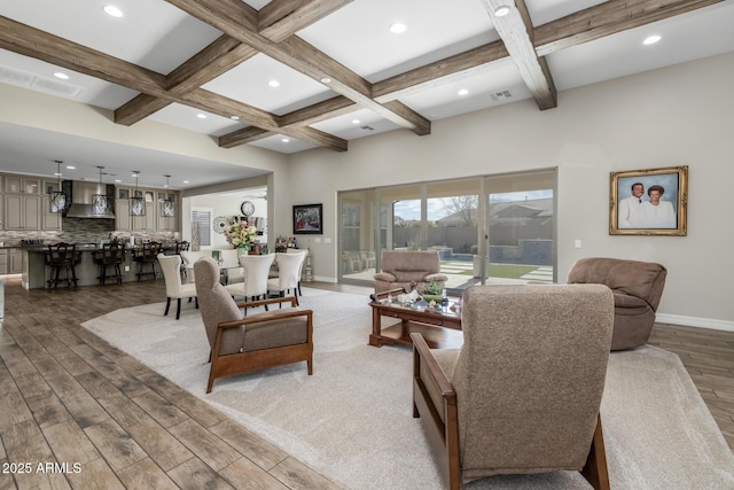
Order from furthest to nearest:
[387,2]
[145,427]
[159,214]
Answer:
[159,214] → [387,2] → [145,427]

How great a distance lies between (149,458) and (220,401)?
63cm

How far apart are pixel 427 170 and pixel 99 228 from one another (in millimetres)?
10642

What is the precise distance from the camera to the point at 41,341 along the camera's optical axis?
357 cm

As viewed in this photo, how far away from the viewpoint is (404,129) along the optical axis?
6559 millimetres

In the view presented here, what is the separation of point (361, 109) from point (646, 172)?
4089 millimetres

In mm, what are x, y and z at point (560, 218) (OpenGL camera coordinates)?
(2910, 397, -4973)

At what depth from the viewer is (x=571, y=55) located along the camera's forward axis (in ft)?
12.8

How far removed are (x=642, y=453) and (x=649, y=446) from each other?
105 millimetres

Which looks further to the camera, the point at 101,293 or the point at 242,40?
the point at 101,293

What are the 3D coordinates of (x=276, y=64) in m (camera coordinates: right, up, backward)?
(-1.09, 2.19, -4.01)

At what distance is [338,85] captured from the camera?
413 centimetres

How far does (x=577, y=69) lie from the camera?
4.25m

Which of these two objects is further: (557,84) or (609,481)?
(557,84)

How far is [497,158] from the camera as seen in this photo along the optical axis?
5500 mm

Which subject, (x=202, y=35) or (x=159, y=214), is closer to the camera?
(x=202, y=35)

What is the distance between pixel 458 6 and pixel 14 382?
485 cm

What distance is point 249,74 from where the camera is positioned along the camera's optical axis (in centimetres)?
424

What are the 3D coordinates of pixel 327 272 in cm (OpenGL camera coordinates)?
(-95, -66, -789)

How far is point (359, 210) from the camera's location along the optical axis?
7.43m

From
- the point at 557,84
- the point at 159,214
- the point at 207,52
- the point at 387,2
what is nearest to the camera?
the point at 387,2

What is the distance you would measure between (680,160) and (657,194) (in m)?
0.47

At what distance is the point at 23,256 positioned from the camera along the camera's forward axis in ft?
24.2
